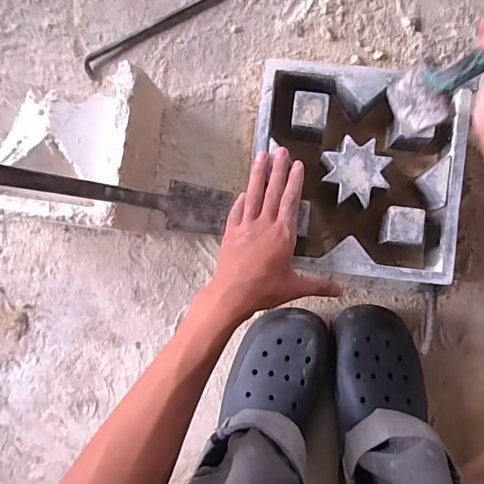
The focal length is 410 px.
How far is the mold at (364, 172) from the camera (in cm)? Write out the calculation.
Edge pixels: (251, 150), (465, 172)
True size ≈ 25.2 cm
Apparent size = √((465 − 251)² + (172 − 150)²) = 215 px
Distance = focal length × true size ÷ apparent size = 410 × 25.2 ÷ 215 = 48.1 cm
